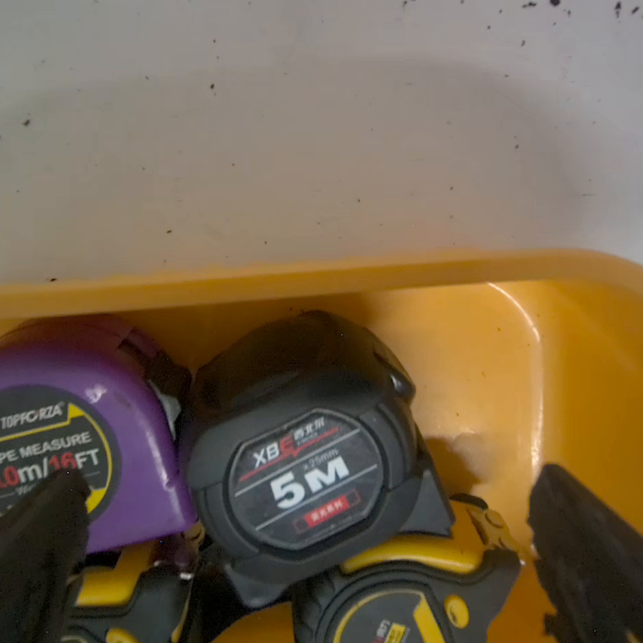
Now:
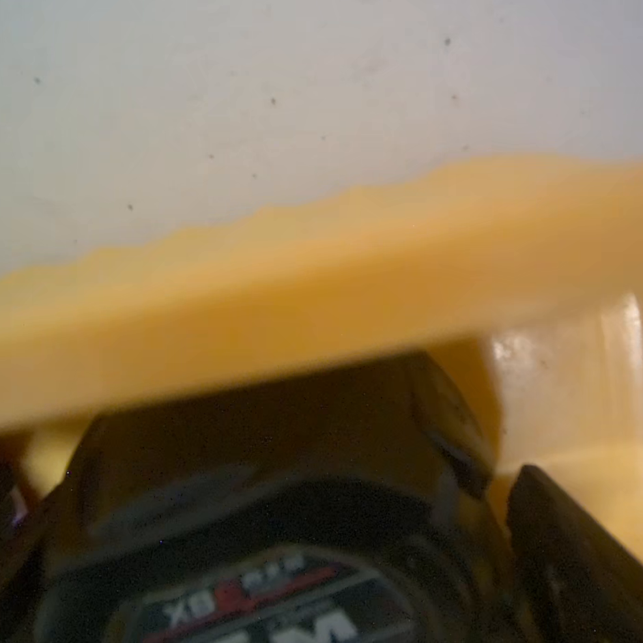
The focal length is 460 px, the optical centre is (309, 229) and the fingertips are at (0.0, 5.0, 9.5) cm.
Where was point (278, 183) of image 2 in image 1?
[353, 244]
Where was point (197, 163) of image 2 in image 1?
[310, 225]
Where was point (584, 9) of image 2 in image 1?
[519, 187]
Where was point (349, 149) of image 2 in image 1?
[393, 233]
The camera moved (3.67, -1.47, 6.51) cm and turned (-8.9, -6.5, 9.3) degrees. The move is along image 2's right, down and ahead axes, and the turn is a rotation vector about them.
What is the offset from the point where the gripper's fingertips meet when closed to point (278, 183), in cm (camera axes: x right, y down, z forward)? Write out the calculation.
Match in image 1: (353, 244)
Lens distortion: small
Without the rotation = (353, 244) rotated by (8.9, 6.5, -9.3) degrees = (403, 160)
Parallax in x = 403 - 278 = 125 px
Pixels from centre = 403 - 309 = 94 px
Depth = (focal length * move right - pixels from centre * move ahead) / parallax = (460 * 3.67 - 94 * 6.51) / 125 = (1688.2 - 611.94) / 125 = 1076.26 / 125 = 8.6 cm
Right of the camera = (x - centre x) * depth / focal length = (278 - 309) * 8.6 / 460 = -0.6 cm
Down from the camera = (y - centre y) * depth / focal length = (183 - 229) * 8.6 / 460 = -0.9 cm
From the fingertips = (right, down, depth) - fingertips = (-0.6, -0.9, 8.6) - (0.0, 5.0, 9.5) = (-0.6, -5.9, -0.9) cm
If I closed now, would that point be between the fingertips? no
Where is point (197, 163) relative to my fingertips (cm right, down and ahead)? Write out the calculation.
Match in image 1: (310, 225)
Lens distortion: small
Without the rotation = (310, 225) rotated by (8.9, 6.5, -9.3) degrees = (356, 148)
Parallax in x = 356 - 197 = 159 px
Pixels from centre = 356 - 309 = 47 px
Depth = (focal length * move right - pixels from centre * move ahead) / parallax = (460 * 3.67 - 47 * 6.51) / 159 = (1688.2 - 305.97) / 159 = 1382.23 / 159 = 8.7 cm
Right of the camera = (x - centre x) * depth / focal length = (197 - 309) * 8.7 / 460 = -2.1 cm
Down from the camera = (y - centre y) * depth / focal length = (163 - 229) * 8.7 / 460 = -1.2 cm
From the fingertips = (right, down, depth) - fingertips = (-2.1, -1.2, 8.7) - (0.0, 5.0, 9.5) = (-2.1, -6.2, -0.8) cm
If I closed now, would that point be between the fingertips? no
